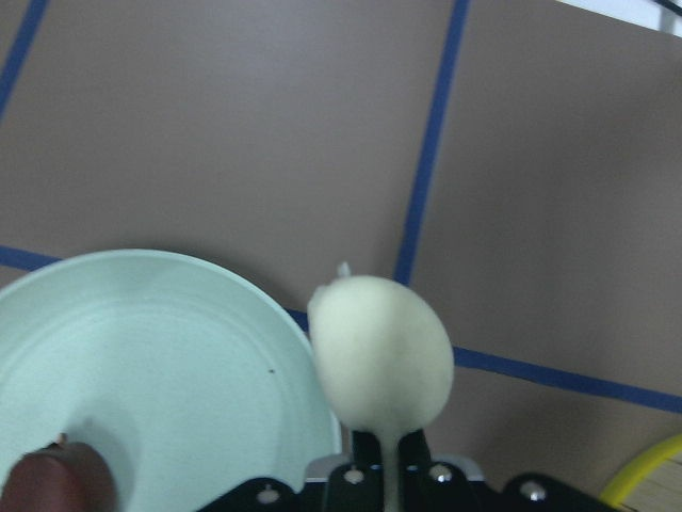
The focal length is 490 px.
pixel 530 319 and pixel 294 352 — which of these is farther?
pixel 530 319

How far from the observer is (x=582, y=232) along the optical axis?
0.29 meters

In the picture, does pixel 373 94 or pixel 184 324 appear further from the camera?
pixel 373 94

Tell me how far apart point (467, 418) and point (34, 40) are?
320 mm

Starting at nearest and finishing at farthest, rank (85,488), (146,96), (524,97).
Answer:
(85,488), (146,96), (524,97)

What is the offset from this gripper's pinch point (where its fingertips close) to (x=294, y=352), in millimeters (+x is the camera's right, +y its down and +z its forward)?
(-37, -10, 86)

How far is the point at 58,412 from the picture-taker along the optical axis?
243 mm

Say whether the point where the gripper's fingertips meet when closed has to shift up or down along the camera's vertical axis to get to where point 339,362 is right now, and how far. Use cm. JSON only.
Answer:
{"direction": "up", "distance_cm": 2.6}

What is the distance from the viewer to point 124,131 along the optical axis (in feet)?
0.89

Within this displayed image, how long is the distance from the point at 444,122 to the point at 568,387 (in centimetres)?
16.9

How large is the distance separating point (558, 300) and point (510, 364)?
0.156ft

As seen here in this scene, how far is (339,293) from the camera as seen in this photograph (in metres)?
0.16

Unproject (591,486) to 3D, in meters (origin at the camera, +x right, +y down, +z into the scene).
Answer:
(0.136, 0.128, 0.271)

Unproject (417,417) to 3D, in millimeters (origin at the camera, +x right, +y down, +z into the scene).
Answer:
(21, 47, 143)

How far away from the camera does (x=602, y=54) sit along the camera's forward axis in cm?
31.5

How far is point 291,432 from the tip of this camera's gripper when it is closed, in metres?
0.10

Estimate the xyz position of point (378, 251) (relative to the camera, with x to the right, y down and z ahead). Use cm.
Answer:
(1.9, -0.2, 27.8)

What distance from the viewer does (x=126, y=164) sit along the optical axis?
270 millimetres

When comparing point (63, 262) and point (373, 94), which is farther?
point (373, 94)

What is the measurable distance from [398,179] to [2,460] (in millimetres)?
247

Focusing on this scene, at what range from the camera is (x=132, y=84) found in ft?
0.91

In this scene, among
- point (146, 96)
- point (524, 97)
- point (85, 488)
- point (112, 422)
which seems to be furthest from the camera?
point (524, 97)

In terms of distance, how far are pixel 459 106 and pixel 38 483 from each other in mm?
287

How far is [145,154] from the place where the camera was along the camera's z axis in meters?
0.27

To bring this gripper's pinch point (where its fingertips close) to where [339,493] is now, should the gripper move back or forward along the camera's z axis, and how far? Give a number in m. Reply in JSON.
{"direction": "back", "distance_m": 0.053}

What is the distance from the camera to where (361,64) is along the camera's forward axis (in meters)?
0.29

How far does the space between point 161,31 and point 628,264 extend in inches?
12.08
